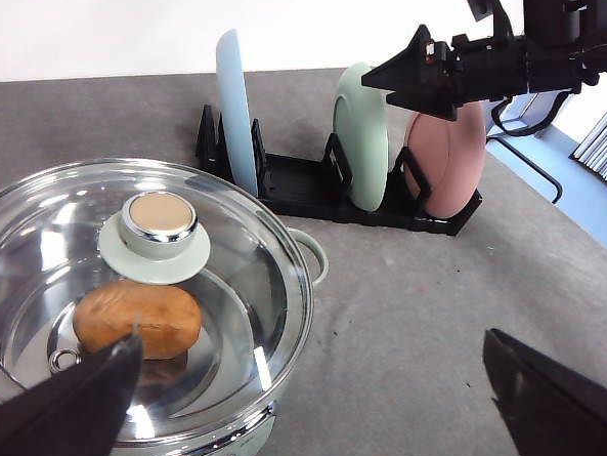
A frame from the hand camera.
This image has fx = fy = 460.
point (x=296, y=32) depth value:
0.927 m
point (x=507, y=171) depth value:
0.964 m
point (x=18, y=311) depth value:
0.370 m
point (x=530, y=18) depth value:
0.409 m
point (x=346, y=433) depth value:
0.442 m
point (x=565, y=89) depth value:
0.435 m
